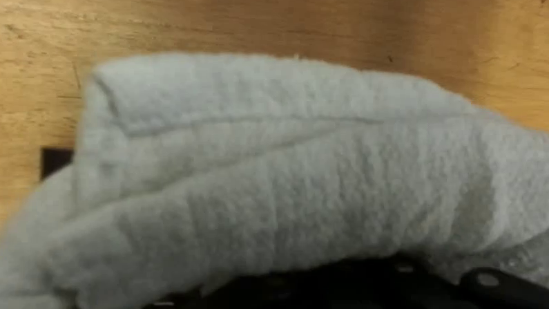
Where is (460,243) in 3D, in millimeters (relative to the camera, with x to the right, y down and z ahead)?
(46, 22, 126)

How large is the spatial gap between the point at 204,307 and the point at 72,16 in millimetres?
177

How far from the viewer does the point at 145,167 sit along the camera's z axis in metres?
0.115

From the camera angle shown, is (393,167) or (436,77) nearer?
(393,167)

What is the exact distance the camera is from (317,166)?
0.384 ft

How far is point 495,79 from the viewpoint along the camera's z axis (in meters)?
0.292

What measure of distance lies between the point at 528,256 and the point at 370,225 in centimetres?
4.3

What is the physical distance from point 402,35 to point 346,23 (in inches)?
1.29

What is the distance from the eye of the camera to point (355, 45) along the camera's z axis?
0.268 metres

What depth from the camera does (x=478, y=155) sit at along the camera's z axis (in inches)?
4.92

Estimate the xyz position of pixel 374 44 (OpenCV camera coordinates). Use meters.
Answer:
(0.052, -0.057, 0.271)

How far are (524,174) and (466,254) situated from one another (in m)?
0.024

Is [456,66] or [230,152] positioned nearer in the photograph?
[230,152]

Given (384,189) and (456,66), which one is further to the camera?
(456,66)

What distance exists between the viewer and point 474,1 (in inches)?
11.23

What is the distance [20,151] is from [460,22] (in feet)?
0.770

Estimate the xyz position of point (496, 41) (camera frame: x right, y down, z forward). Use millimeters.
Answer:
(123, -62, 291)

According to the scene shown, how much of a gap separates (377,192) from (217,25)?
15.7cm

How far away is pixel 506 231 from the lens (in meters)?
0.125

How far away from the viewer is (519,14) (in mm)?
293

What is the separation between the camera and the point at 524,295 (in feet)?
0.357
